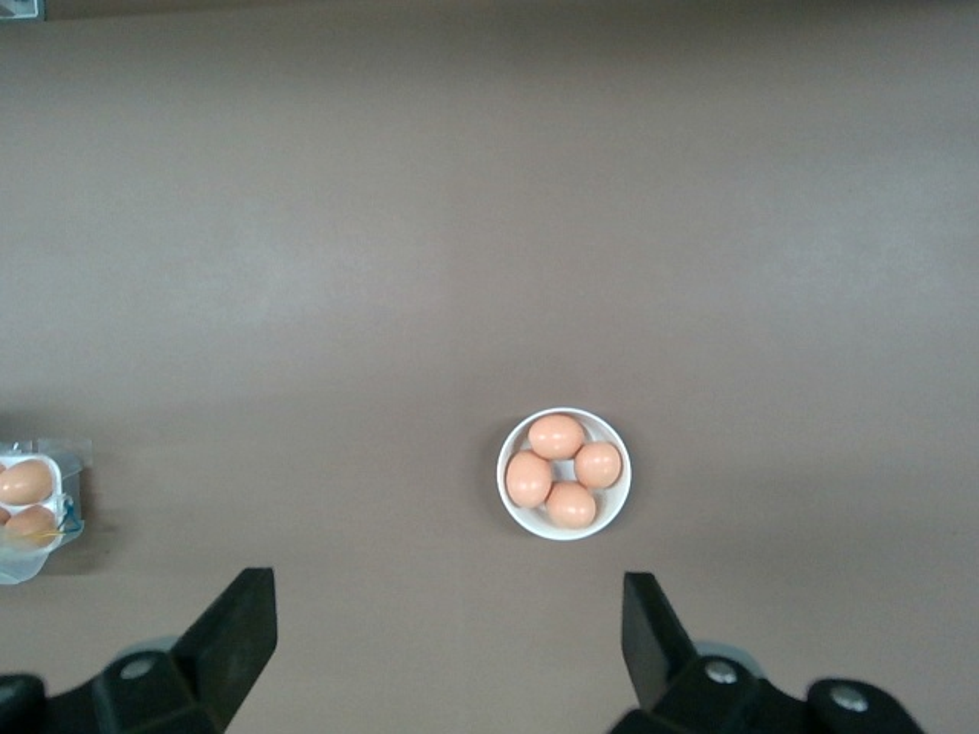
Query: Tell me the along-axis distance from the gripper's tips to the bowl seen at <531, 519>.
Result: 14.4 inches
Query: Tell me the sideways offset of the bowl seen at <531, 519> relative to the end effector.
Result: right 1.9 inches
Query: how far is the egg seen at <556, 436> away from the gripper tips
Result: 14.7 inches
